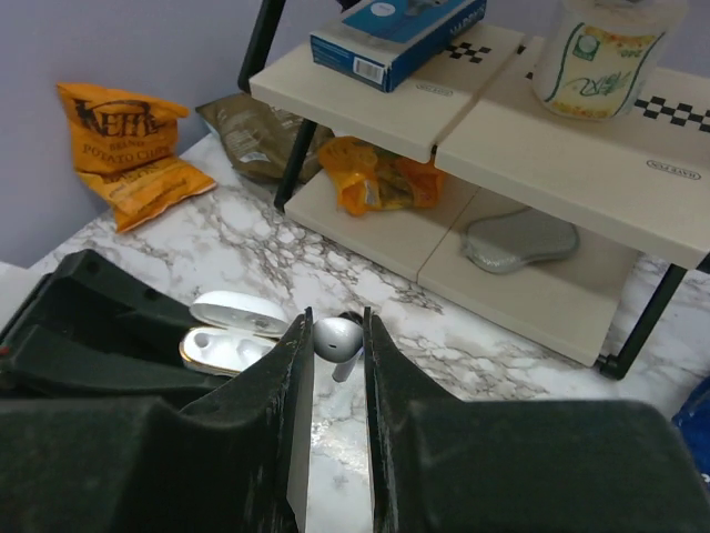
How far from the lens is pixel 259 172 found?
26.18 inches

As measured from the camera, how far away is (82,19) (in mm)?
595

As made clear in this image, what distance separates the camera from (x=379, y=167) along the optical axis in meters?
0.593

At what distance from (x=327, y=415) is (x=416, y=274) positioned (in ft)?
0.690

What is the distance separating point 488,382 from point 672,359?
0.223 metres

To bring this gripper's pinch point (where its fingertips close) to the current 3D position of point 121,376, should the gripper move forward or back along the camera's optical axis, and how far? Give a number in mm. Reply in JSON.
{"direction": "forward", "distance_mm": 59}

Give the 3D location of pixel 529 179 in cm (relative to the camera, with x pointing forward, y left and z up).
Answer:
(37.4, -14.8, 7.7)

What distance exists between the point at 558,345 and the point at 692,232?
21.0 cm

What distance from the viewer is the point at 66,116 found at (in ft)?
2.061

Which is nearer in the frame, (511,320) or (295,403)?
(295,403)

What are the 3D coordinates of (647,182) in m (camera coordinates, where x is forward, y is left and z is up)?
(0.367, -0.247, 0.073)

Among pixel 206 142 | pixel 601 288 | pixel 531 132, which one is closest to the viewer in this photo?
pixel 531 132

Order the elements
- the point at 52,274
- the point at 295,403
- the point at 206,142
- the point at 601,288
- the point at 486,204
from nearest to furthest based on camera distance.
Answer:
the point at 295,403 → the point at 52,274 → the point at 601,288 → the point at 486,204 → the point at 206,142

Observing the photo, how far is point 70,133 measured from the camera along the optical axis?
0.642m

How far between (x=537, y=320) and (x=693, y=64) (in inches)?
13.44

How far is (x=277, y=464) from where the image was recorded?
8.9 cm

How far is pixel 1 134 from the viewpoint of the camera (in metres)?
0.576

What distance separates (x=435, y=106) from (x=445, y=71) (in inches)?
2.66

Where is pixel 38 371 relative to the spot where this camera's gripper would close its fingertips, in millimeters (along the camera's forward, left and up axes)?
(40, 134, -25)

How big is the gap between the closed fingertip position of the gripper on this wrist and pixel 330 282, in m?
0.457

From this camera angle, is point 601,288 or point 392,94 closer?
point 392,94

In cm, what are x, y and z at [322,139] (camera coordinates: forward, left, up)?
(72.0, 5.9, 21.4)

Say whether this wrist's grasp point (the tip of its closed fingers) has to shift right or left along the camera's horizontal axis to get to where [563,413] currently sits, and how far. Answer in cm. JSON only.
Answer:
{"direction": "right", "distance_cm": 2.2}

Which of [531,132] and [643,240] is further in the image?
[531,132]

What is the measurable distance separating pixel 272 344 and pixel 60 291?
11.0 cm

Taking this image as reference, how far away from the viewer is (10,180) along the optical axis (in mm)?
607

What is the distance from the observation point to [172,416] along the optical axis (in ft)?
0.140
